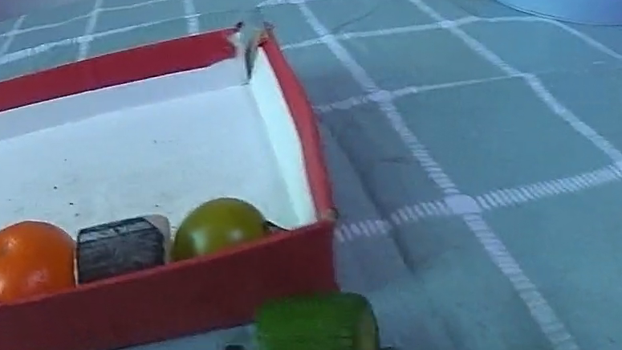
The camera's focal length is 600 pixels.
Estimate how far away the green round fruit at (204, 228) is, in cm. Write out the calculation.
Real span ≈ 2.9 cm
Edges: (174, 238), (260, 211)
Span in the image = √((260 - 174)² + (238 - 211)²) = 90 px
Depth = focal length · real span / span in the image = 600 · 2.9 / 90 = 19.3 cm
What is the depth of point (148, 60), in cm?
32.3
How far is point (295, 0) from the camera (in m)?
0.49
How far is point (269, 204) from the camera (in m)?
0.25
